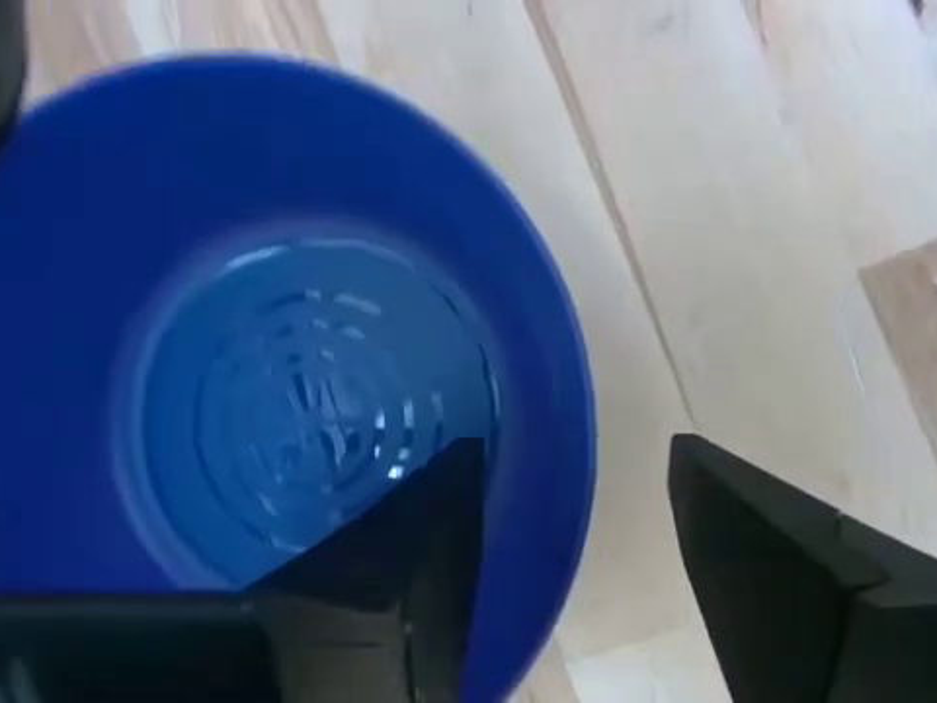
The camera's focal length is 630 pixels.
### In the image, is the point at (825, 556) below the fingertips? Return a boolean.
True

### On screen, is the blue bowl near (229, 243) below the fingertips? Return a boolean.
False

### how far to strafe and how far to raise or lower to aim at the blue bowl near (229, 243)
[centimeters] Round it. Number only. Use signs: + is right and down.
(-7, -3)

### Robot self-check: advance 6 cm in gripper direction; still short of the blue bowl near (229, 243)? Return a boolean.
False

